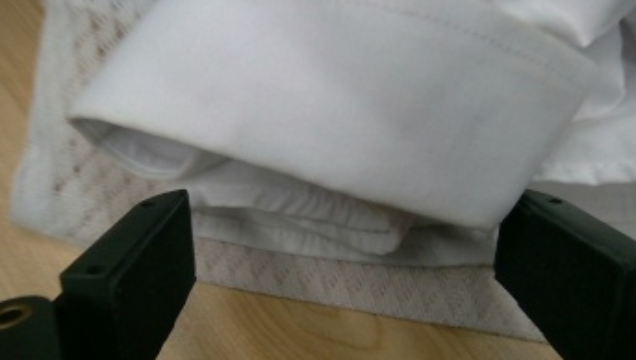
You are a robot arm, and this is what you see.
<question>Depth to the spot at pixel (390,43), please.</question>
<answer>6.6 cm.</answer>
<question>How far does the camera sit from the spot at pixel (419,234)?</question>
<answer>11.3 cm.</answer>
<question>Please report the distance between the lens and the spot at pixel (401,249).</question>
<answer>11.2 cm.</answer>
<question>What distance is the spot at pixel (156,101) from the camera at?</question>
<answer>7.0 cm.</answer>
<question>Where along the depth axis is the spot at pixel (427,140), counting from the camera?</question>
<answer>7.8 cm.</answer>
